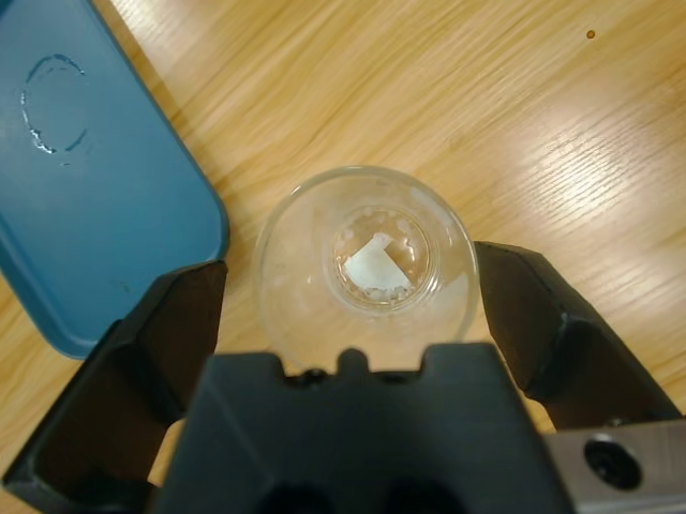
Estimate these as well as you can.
**Question:** I need the actual distance from the blue tray @ (86, 171) to pixel (612, 81), not the on-screen one. In inches, please.
**Answer:** Roughly 11.9 inches.

**Question:** Let me know the depth of the blue tray @ (86, 171). In inches, please.
**Answer:** Roughly 8.1 inches from the viewpoint.

**Question:** So how far is pixel (240, 75) from pixel (61, 277) (inches)?
**Answer:** Around 7.6 inches, point to point.

**Question:** Pixel (612, 81) or pixel (637, 379), which one's closer?
**Answer:** Pixel (637, 379) is in front.

